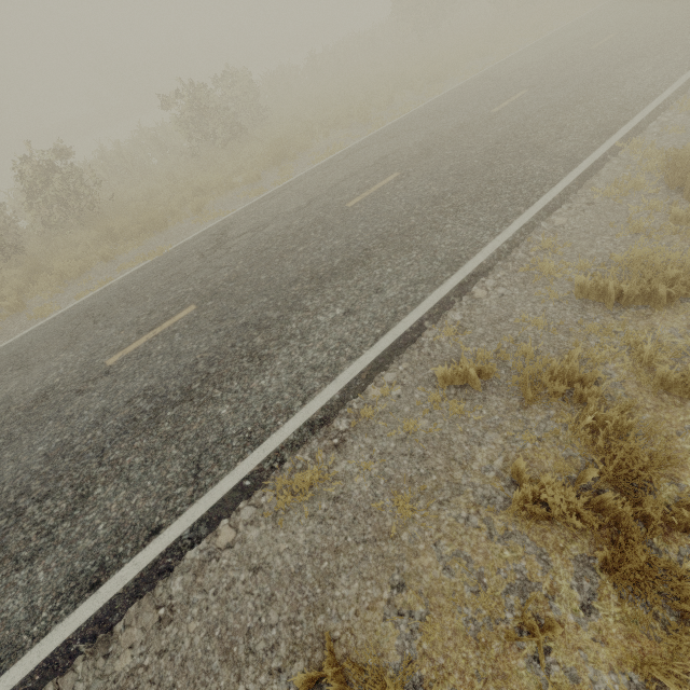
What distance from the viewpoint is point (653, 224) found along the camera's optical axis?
17.8ft

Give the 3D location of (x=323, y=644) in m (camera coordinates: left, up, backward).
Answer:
(0.18, -2.49, -2.88)

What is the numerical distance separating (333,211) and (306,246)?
1425 mm

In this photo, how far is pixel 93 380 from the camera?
18.9ft

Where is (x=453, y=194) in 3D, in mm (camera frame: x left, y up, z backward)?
(-2263, 3142, -7207)

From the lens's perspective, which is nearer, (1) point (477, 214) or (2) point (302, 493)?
(2) point (302, 493)

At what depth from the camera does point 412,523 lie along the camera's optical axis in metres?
3.34

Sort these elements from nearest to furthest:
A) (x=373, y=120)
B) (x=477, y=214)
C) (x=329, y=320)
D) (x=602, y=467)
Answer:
(x=602, y=467)
(x=329, y=320)
(x=477, y=214)
(x=373, y=120)

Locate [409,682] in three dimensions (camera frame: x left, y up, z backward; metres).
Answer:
(-0.48, -2.54, -2.60)

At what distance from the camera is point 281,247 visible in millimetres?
7383

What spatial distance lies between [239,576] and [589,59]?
16.5 metres

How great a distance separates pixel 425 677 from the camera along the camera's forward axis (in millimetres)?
2594

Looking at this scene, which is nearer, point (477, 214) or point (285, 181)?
point (477, 214)

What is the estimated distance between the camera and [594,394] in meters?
3.60

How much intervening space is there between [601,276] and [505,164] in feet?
13.3

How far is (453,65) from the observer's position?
16453 millimetres

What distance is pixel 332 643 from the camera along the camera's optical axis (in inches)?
113

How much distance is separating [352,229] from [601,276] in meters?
4.42

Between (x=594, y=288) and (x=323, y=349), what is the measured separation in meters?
3.73

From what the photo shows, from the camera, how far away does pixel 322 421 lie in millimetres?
4324

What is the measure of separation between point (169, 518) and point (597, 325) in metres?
5.62

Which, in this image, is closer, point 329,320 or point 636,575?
point 636,575

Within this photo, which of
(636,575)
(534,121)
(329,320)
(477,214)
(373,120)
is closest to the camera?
(636,575)
